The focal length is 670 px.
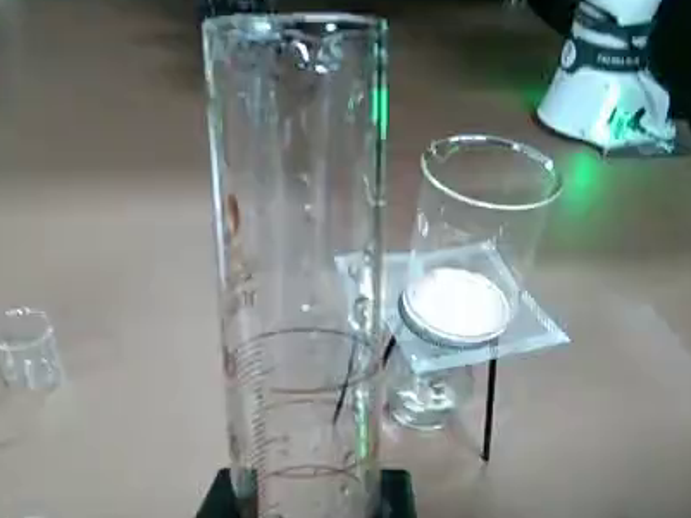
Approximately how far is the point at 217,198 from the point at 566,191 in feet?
2.838

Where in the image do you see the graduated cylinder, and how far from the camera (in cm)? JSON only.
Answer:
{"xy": [297, 331], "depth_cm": 12.0}

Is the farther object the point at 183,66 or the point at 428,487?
the point at 183,66

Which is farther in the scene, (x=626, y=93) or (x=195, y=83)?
(x=195, y=83)

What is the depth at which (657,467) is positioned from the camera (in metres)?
0.558

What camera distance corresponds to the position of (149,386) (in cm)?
58.1

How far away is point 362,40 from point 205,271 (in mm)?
625

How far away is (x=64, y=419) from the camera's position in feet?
1.794

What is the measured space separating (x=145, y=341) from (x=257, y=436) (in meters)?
0.530

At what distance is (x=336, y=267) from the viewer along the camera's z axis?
117 mm

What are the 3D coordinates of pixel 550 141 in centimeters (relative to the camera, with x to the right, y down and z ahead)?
(31.5, -18.0, 103.3)

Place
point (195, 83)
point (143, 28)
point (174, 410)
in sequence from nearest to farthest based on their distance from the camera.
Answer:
1. point (174, 410)
2. point (195, 83)
3. point (143, 28)

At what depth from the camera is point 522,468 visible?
546 mm

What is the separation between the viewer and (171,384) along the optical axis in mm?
585

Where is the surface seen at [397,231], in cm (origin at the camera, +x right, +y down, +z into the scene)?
(6.2, -3.3, 80.6)

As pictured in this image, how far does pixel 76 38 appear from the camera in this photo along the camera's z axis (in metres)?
1.198

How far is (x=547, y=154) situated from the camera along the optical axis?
3.279 ft

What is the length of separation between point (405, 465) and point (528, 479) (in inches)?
3.96
